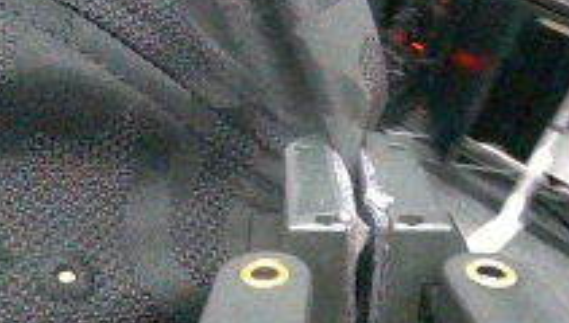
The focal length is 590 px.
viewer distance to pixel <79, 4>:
12 cm
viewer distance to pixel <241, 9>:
15 cm
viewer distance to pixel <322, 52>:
14 cm
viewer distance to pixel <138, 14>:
13 cm
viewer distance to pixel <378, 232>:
8 cm
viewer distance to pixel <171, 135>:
13 cm
